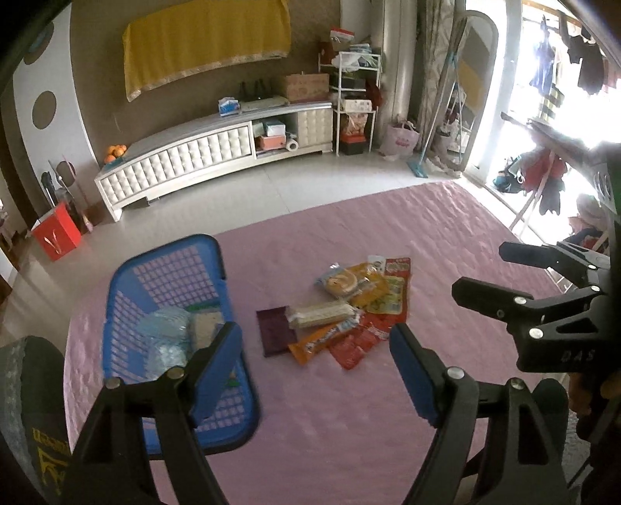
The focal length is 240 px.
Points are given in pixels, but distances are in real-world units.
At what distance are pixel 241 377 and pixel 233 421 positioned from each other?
139 mm

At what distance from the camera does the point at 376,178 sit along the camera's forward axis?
4.803ft

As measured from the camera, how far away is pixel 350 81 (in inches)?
49.12

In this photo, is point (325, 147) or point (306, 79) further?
point (325, 147)

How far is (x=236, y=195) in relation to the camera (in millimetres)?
1347

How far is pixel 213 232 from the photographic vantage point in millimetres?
1145

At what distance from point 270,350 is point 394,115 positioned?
184.0 centimetres

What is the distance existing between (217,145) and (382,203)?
1.23m

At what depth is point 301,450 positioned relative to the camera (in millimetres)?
226

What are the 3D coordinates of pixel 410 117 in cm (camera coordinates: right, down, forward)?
(80.4, -118.4, 160.2)

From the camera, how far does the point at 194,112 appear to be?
1302mm

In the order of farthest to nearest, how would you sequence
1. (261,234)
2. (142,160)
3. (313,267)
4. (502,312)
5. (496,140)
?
(496,140) → (142,160) → (261,234) → (313,267) → (502,312)

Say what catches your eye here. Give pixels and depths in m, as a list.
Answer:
- blue basket (128, 280): 0.274 m
- pink-covered bench (446, 233): 0.480 m

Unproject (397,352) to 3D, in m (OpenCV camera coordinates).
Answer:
(0.038, 0.041, 0.096)

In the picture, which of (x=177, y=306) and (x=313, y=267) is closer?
(x=177, y=306)

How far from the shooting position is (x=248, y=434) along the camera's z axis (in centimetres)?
14.8

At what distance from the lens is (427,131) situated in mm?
1547

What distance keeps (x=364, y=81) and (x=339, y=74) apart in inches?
7.79
